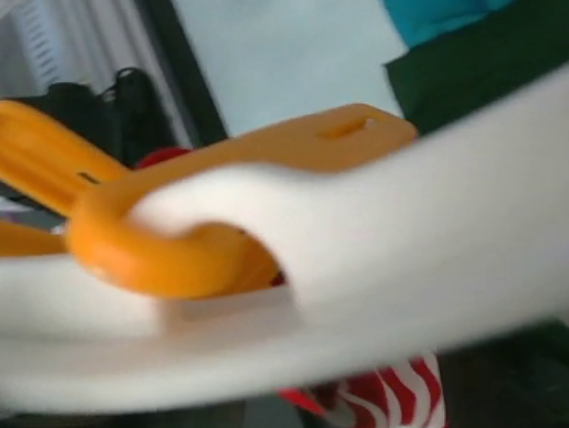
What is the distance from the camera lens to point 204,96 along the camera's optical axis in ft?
1.66

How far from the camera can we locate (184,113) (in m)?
0.51

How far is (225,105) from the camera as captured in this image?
0.50 meters

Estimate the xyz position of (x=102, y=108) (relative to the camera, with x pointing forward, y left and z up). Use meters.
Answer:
(0.423, 0.125, 0.072)

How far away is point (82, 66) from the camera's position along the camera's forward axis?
55.0cm

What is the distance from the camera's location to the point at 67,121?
413 millimetres

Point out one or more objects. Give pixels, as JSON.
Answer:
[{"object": "red-and-white sock", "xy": [382, 396]}, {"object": "blurred hanger", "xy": [537, 227]}]

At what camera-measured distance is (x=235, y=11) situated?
50.6cm

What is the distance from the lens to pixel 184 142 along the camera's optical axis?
0.50 metres

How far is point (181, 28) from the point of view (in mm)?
519

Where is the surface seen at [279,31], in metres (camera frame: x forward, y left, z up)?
(0.490, 0.004, 0.149)
